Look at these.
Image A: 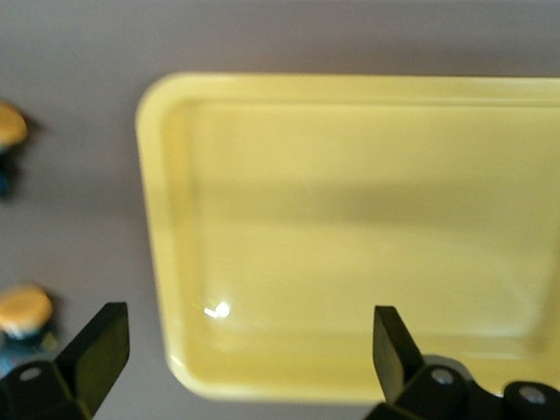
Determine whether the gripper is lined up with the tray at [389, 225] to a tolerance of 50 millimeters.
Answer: no
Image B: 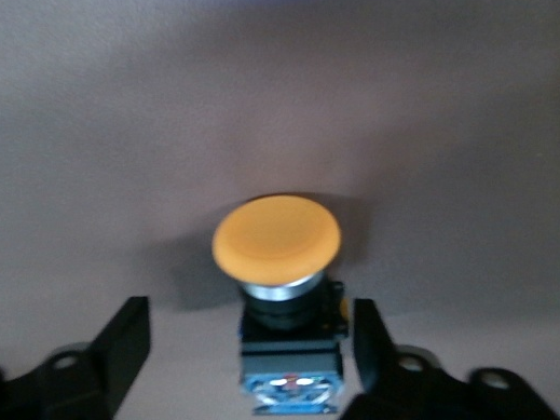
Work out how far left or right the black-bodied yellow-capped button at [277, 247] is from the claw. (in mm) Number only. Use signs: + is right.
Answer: 9
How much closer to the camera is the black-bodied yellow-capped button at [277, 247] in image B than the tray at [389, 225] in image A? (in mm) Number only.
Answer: 182
